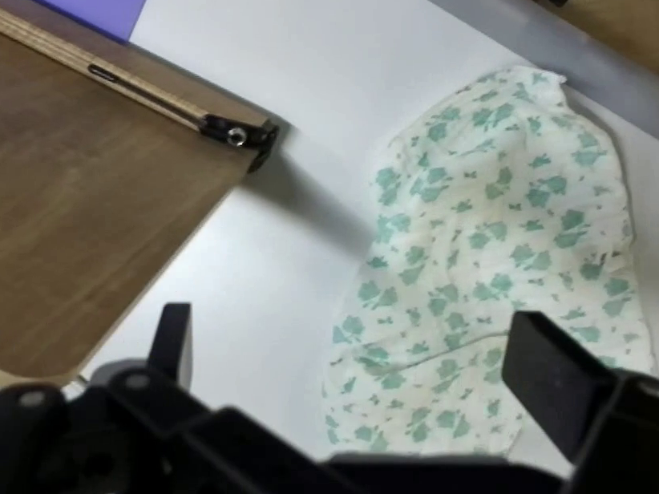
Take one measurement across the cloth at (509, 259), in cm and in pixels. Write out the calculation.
Actual size ≈ 18.5 cm
Opposite edges: (355, 284), (631, 241)
Size in the image = √((631 − 355)² + (284 − 241)²) = 279 px
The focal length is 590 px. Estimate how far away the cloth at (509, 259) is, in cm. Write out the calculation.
Depth = focal length × actual size / size in the image = 590 × 18.5 / 279 = 39.1 cm
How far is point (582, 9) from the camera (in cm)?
104.0
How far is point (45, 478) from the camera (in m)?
0.097
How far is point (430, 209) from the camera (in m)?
0.380
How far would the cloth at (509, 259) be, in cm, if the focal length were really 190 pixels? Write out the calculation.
Depth = focal length × actual size / size in the image = 190 × 18.5 / 279 = 12.6 cm
